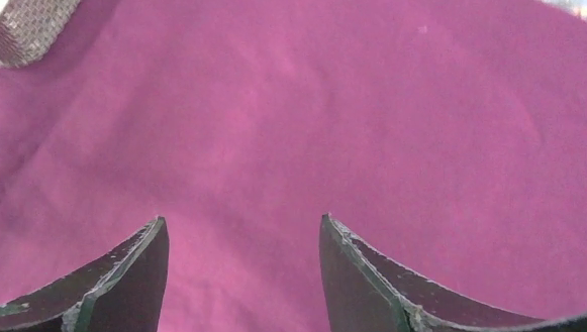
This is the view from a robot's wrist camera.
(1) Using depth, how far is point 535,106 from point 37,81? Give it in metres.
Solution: 0.365
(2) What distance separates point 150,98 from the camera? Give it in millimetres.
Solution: 317
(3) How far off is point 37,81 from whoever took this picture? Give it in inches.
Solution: 12.6
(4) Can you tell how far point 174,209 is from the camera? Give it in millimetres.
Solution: 295
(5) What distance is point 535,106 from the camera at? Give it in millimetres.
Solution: 322
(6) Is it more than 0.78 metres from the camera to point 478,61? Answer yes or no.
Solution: No
